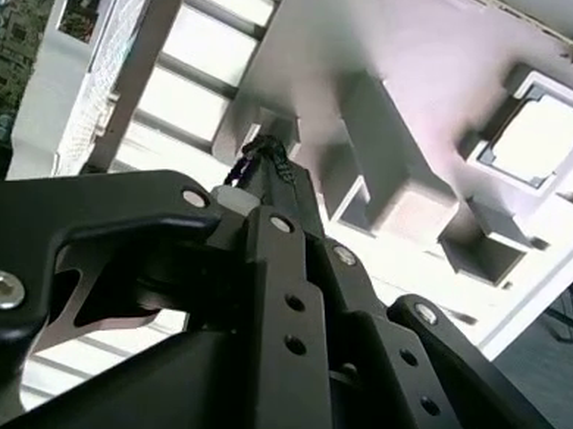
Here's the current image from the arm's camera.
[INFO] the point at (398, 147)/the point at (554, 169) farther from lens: point at (554, 169)
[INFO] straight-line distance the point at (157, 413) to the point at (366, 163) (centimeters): 23.3
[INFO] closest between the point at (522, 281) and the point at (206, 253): point at (206, 253)
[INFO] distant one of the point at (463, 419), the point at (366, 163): point at (366, 163)
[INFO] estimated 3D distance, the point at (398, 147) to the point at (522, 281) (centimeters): 23.4
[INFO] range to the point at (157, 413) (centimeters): 7.2
